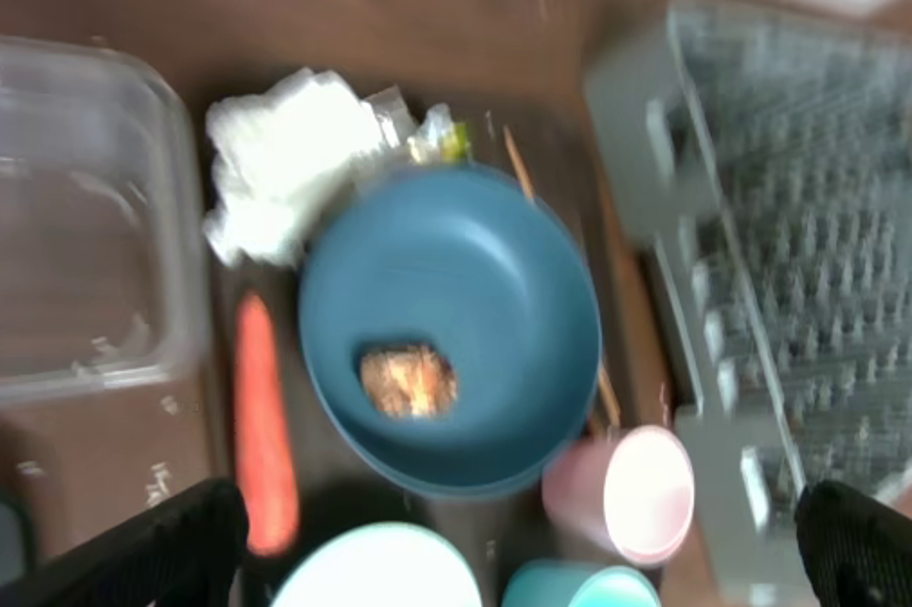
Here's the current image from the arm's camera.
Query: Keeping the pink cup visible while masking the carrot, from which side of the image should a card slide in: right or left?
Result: left
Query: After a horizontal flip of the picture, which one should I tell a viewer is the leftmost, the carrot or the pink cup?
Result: the pink cup
